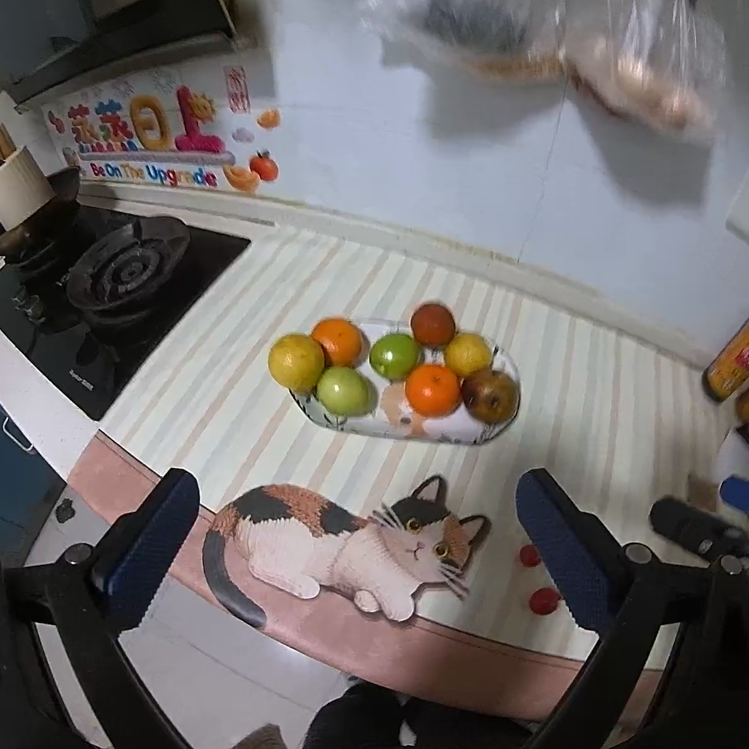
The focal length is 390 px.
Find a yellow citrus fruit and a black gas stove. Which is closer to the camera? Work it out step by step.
Yellow citrus fruit: pixel (295, 357), depth ≈ 40.2 cm
Black gas stove: pixel (88, 303), depth ≈ 53.1 cm
Depths: 40.2 < 53.1
Answer: yellow citrus fruit
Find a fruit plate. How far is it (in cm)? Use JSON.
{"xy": [393, 420], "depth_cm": 44.0}
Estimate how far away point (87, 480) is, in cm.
39.7
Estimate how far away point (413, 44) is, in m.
0.318
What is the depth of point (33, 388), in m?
0.477
